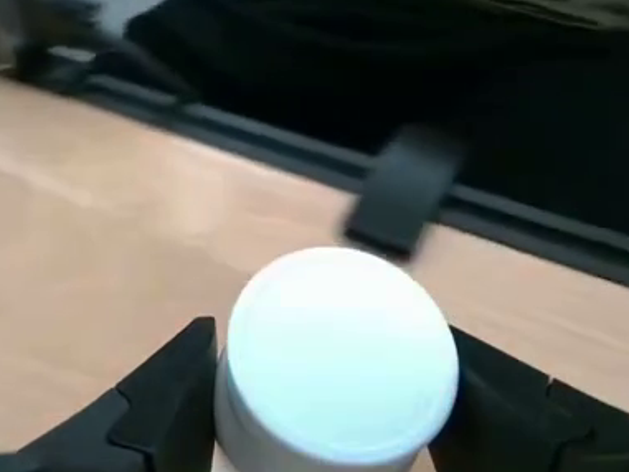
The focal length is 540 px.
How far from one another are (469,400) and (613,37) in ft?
1.85

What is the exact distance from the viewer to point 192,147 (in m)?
0.21

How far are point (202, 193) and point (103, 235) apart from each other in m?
0.04

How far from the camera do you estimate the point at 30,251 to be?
0.18 meters

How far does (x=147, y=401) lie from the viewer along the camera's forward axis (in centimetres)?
6.8

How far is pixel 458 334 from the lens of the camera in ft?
0.32

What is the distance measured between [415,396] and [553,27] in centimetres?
53.9

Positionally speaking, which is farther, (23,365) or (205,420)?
(23,365)

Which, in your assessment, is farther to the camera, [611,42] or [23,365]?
[611,42]

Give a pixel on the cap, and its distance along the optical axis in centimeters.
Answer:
(255, 466), 8.3 centimeters

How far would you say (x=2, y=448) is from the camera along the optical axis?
0.464 feet

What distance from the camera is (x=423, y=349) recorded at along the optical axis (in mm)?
82

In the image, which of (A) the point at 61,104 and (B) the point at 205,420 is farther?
(A) the point at 61,104

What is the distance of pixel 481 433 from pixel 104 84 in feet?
0.69

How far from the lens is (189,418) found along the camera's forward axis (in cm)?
7.4

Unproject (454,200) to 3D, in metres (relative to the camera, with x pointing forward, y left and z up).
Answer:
(0.197, -0.049, 0.013)

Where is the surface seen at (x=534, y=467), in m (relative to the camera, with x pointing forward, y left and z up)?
(0.066, -0.026, -0.028)

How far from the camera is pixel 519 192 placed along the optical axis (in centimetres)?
42.0
